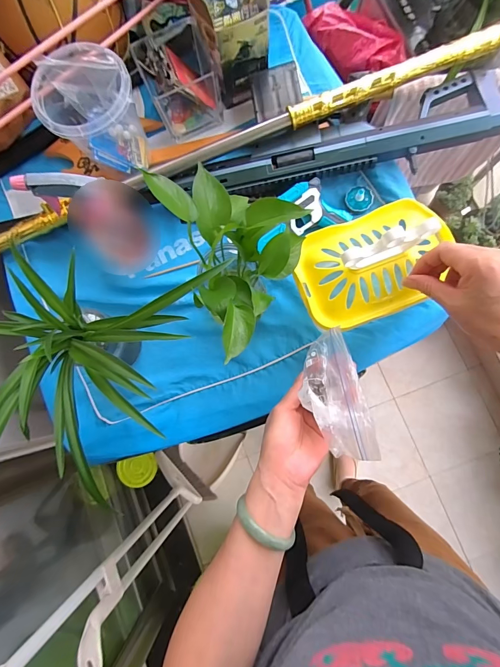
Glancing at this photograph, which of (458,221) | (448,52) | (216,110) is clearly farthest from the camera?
(458,221)

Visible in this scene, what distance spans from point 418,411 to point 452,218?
68.4cm

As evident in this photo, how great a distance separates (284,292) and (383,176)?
0.740 ft

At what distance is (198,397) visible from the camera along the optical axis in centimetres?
49.2

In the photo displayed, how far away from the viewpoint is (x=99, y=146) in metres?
0.492

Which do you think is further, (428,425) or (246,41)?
(428,425)

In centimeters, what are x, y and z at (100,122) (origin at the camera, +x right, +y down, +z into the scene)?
(-18.5, -26.2, 41.8)

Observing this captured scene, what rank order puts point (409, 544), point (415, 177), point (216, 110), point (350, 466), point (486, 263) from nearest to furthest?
point (486, 263) < point (409, 544) < point (216, 110) < point (415, 177) < point (350, 466)

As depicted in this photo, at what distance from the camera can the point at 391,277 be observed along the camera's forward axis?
14.96 inches

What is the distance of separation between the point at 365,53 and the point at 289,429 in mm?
644

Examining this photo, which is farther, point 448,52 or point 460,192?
point 460,192

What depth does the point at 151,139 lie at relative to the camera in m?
0.541

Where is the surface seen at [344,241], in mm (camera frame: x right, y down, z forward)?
(113, -110, 403)

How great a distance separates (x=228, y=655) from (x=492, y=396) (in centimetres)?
129.4

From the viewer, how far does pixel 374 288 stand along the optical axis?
15.03 inches

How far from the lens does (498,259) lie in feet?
0.955

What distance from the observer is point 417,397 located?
1269 mm

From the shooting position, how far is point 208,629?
299 millimetres

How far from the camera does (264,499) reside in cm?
33.7

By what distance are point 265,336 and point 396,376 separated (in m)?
0.962

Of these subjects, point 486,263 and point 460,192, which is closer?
point 486,263

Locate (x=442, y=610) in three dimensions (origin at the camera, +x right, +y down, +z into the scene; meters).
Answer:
(0.162, 0.233, 0.283)

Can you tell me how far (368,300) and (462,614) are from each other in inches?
11.62
